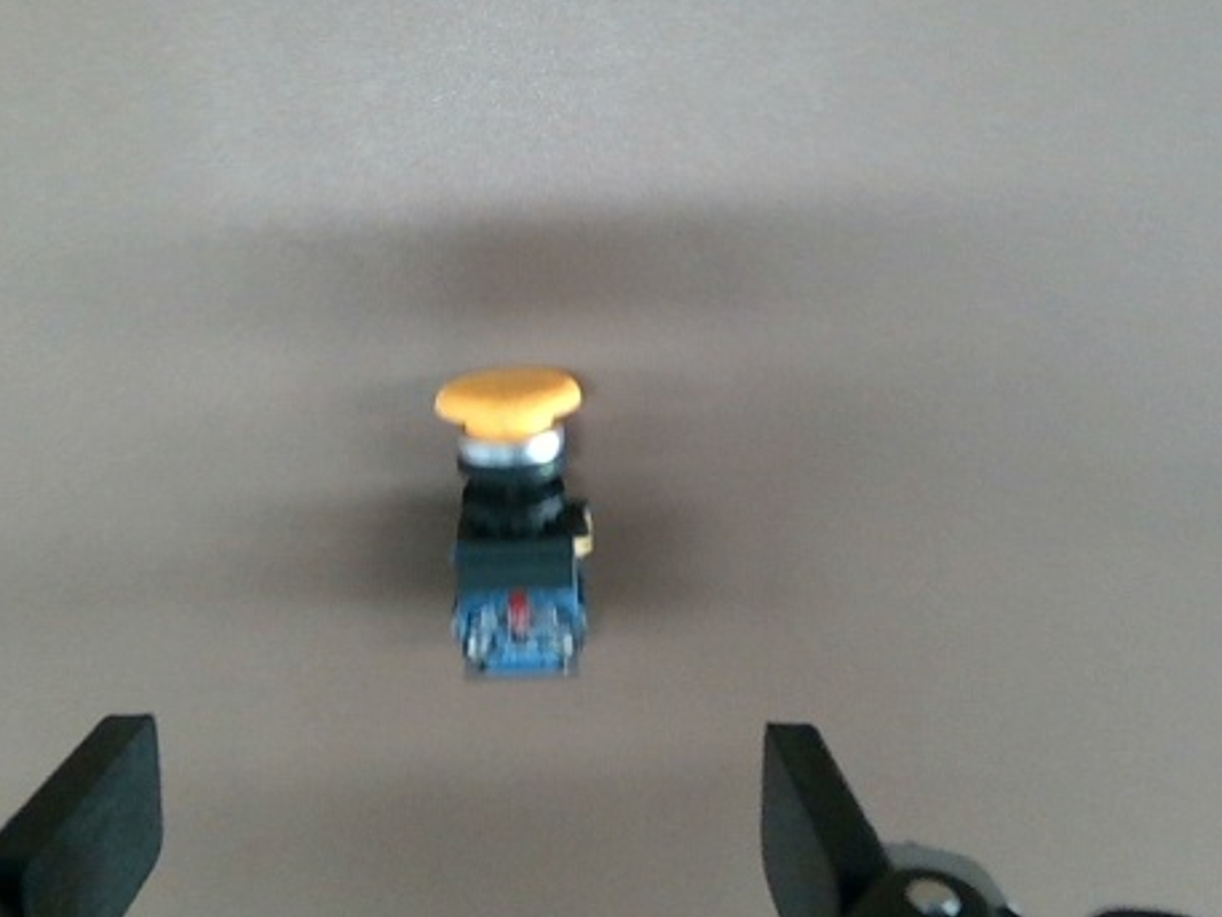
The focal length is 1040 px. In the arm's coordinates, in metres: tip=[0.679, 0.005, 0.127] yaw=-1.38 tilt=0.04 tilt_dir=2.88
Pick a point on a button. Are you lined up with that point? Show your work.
Button: at (514, 503)
Going straight down, the gripper lands at: (501, 536)
Gap right in the image ≈ 0.003 m
Gap up in the image ≈ 0.007 m
Image right, in the arm's axes = (cos(yaw), sin(yaw)) = (cos(-1.38), sin(-1.38)) = (0.190, -0.982)
Image up, in the arm's axes = (-sin(yaw), cos(yaw)) = (0.982, 0.190)
Move = gap right * image right + gap up * image up = 0.003 * (0.190, -0.982) + 0.007 * (0.982, 0.190) = (0.007, -0.002) m
Target = tip + move = (0.679, 0.005) + (0.007, -0.002) = (0.686, 0.003) m
Length of the move = sqrt(0.007^2 + (-0.002)^2) = 0.007 m
Lined up (within 0.02 m)? 0.007 < 0.02, so yes
